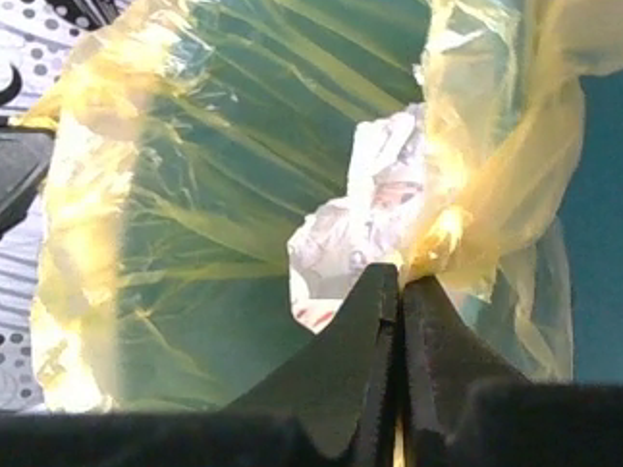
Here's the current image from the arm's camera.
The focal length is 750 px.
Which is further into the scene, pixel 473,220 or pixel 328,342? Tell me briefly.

Farther: pixel 473,220

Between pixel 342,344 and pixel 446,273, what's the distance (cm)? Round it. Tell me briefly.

4 cm or so.

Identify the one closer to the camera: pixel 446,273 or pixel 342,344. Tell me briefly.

Pixel 342,344.

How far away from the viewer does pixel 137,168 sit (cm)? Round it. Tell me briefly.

About 24 cm from the camera.

